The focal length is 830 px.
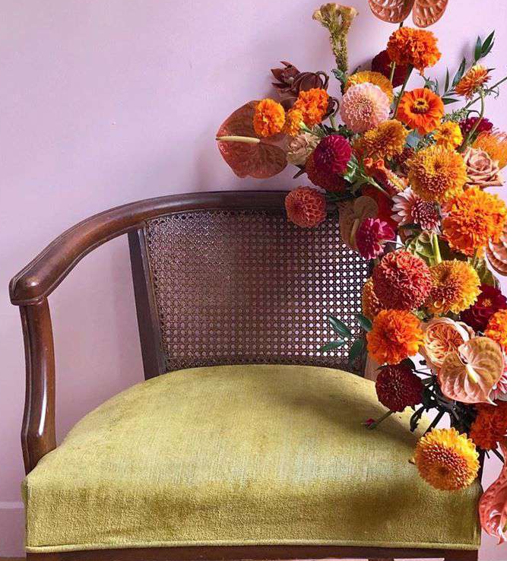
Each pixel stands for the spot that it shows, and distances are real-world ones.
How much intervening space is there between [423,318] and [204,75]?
2.32 ft

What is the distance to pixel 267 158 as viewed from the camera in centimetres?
138

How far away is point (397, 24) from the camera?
149 cm

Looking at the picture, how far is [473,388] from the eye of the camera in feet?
3.22

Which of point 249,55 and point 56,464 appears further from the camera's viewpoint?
point 249,55

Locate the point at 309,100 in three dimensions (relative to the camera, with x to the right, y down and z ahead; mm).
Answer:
(85, -268, 1256)

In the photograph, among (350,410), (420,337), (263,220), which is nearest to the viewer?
(420,337)

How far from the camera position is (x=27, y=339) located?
1154 mm

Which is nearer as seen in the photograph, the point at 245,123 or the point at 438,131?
the point at 438,131

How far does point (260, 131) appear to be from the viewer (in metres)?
1.25

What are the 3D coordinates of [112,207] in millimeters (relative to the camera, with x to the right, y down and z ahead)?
(-262, -136, 1586)

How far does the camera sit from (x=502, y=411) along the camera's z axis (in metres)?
1.01

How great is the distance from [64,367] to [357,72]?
793mm

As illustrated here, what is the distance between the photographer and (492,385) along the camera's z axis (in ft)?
3.20

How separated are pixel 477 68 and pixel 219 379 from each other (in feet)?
2.16

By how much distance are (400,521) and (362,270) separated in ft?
1.69

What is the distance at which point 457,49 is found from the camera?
59.1 inches

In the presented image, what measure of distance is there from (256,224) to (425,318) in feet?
1.64

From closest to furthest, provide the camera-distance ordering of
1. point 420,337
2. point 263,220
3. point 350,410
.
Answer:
point 420,337, point 350,410, point 263,220

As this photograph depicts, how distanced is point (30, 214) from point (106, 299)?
0.21 m

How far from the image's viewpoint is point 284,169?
153 centimetres

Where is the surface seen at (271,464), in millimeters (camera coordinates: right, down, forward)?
(24, 237, 1068)

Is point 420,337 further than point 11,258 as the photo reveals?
No
